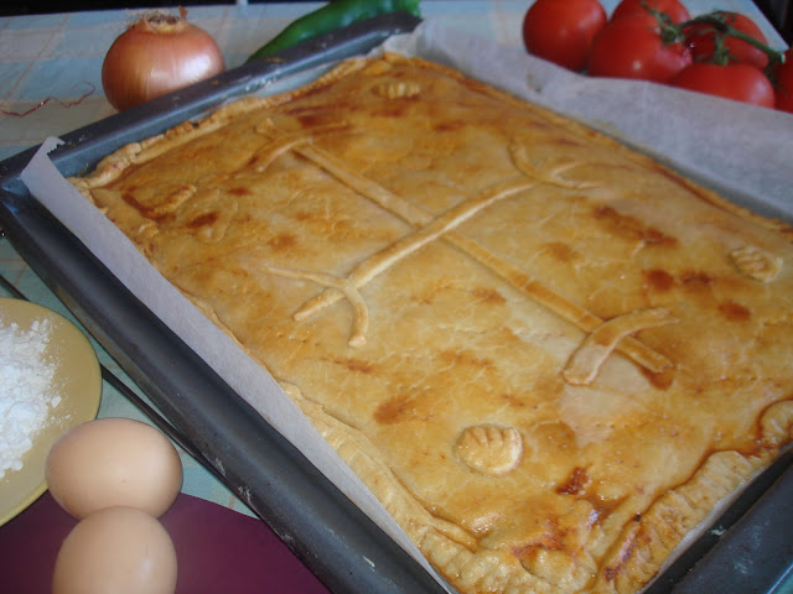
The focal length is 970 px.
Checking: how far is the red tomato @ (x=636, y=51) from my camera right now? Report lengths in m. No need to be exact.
approx. 0.63 m
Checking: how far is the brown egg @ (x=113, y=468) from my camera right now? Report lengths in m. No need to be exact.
approx. 0.42 m
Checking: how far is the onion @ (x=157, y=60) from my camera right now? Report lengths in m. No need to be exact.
approx. 0.62 m
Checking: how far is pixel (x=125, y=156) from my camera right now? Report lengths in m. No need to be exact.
approx. 0.58 m
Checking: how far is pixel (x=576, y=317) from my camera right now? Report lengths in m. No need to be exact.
approx. 0.47 m
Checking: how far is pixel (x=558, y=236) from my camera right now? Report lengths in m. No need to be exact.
approx. 0.51 m
